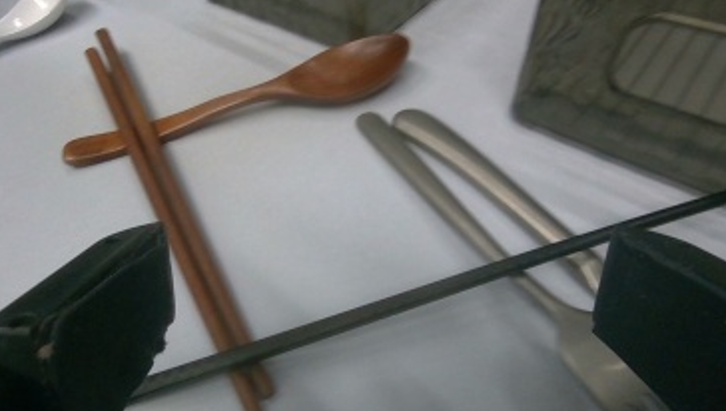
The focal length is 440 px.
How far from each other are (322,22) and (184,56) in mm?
91

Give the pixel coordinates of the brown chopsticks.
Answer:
(166, 196)

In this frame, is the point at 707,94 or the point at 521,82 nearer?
the point at 707,94

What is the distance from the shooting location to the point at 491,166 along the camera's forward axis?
7.39 inches

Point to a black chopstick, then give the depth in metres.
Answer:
(435, 292), 0.156 metres

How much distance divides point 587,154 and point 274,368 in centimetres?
15.8

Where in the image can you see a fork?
(593,350)

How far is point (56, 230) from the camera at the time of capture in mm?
187

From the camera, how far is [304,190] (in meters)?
0.192

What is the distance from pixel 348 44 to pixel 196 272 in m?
0.142

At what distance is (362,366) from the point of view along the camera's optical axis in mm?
143

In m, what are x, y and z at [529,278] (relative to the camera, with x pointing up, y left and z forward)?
(-0.026, -0.058, 0.156)

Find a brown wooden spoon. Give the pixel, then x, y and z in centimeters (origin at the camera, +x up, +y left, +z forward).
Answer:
[296,80], at (6.4, 3.5, 22.4)

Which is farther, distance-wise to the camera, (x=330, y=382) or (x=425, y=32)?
(x=425, y=32)

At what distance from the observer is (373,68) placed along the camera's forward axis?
0.221 meters

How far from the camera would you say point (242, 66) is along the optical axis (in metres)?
0.255

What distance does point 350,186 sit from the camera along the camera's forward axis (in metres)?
0.192

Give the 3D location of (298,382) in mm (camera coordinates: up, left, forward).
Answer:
(-58, 22, 141)

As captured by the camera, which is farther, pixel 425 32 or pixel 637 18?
pixel 425 32

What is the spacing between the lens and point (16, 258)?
179mm

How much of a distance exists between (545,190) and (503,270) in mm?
47
